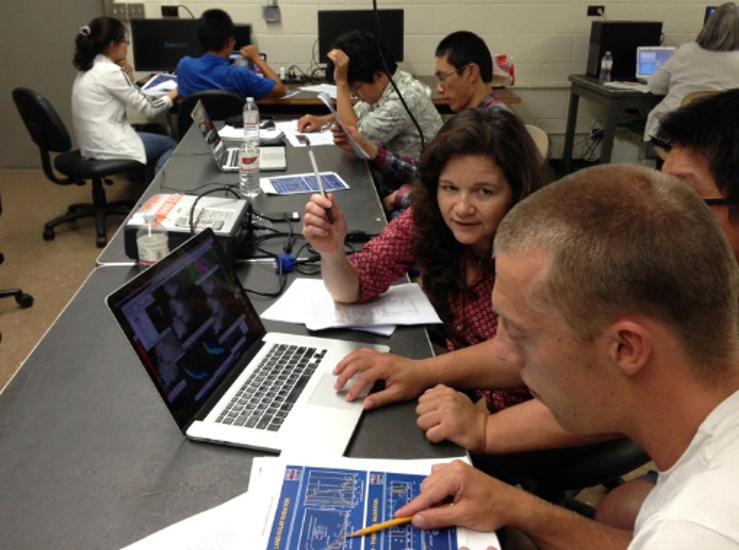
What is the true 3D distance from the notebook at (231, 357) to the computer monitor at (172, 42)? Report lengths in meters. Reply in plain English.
Straight line: 3.20m.

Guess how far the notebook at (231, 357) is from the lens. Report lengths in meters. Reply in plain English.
Somewhere near 1.56m.

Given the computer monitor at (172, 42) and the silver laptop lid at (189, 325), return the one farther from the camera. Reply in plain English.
The computer monitor sits farther back.

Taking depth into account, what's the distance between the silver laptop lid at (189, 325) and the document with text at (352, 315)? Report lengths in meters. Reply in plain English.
About 0.37m.

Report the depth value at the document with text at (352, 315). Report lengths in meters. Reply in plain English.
Depth: 1.78m.

